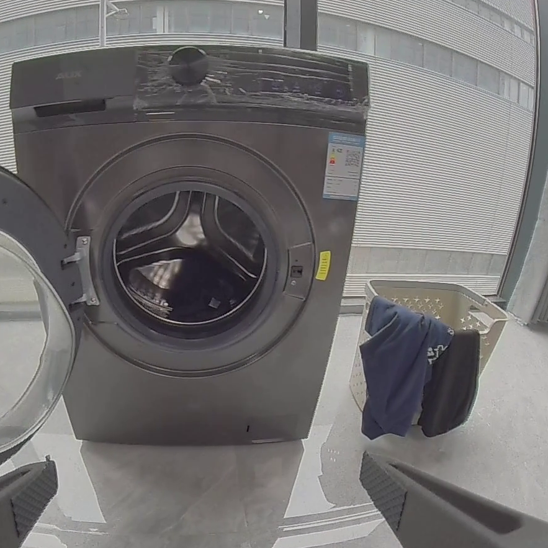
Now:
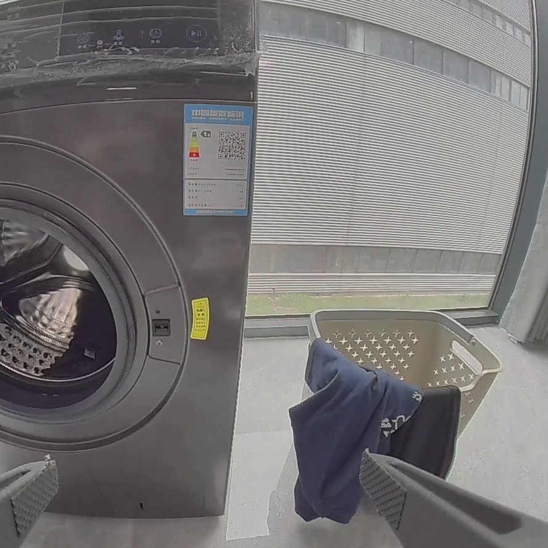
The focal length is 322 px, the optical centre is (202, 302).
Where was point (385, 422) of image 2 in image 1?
[430, 351]
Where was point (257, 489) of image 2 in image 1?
[326, 422]
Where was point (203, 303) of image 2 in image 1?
[327, 255]
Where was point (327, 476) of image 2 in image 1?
[391, 394]
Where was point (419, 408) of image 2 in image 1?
[451, 342]
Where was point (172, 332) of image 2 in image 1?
[303, 275]
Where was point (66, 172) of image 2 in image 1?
[251, 164]
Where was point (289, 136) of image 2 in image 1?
hidden
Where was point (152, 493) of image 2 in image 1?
[258, 416]
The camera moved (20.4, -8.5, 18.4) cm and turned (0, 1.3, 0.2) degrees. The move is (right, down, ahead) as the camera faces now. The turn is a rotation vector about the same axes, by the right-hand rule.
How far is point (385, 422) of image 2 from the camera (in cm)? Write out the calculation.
Match in image 1: (430, 351)
Lens distortion: too large to triangulate
Depth ≈ 45.4 cm
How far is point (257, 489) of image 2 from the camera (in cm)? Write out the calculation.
Match in image 1: (326, 422)
Lens distortion: too large to triangulate
Depth ≈ 65.1 cm
